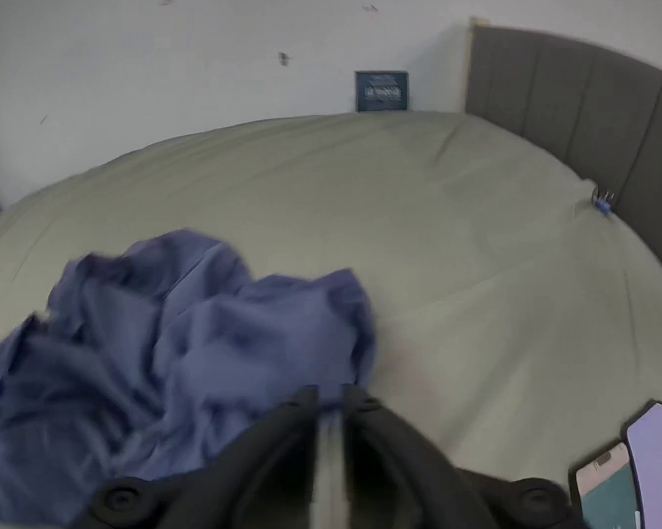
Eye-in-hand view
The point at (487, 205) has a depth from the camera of 33.7 centimeters.
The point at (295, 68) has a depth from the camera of 72.8 centimeters.
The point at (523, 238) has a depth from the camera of 28.9 centimeters.
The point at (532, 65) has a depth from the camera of 41.4 centimeters.
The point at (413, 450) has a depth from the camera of 6.2 centimeters.
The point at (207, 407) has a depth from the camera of 15.2 centimeters.
